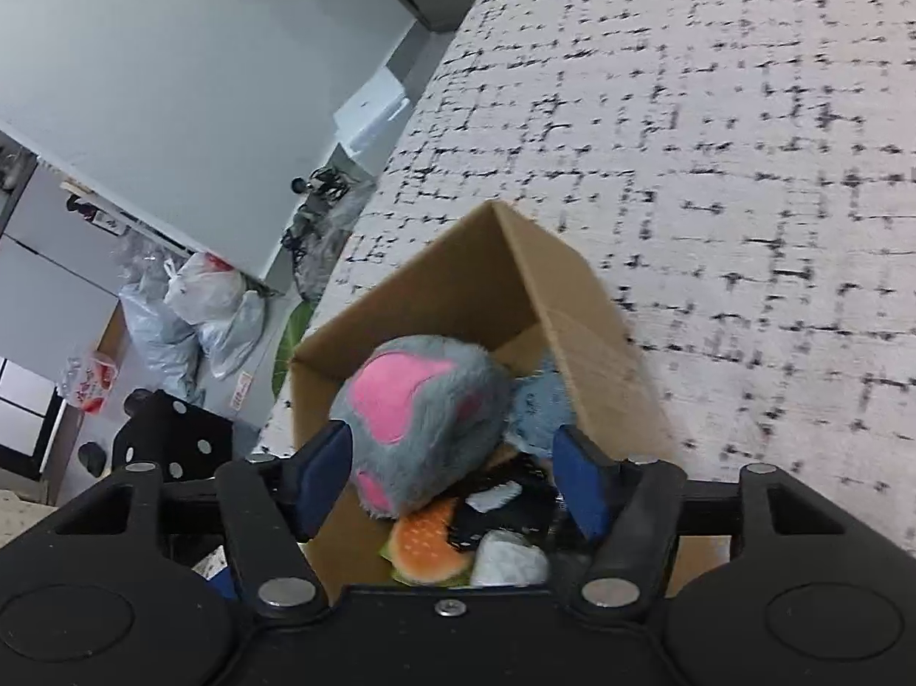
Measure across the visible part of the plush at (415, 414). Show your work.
Actual size ≈ 7.4 cm
Endpoints: (372, 353), (461, 477)
Apparent size = √((461 − 372)² + (477 − 353)²) = 153 px
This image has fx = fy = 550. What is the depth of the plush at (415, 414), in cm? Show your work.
Depth = focal length × actual size ÷ apparent size = 550 × 7.4 ÷ 153 = 26.6 cm
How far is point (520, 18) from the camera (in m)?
0.439
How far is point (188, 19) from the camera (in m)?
1.078
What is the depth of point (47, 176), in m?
1.773
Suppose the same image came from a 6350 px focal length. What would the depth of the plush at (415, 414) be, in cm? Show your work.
Depth = focal length × actual size ÷ apparent size = 6350 × 7.4 ÷ 153 = 307.1 cm
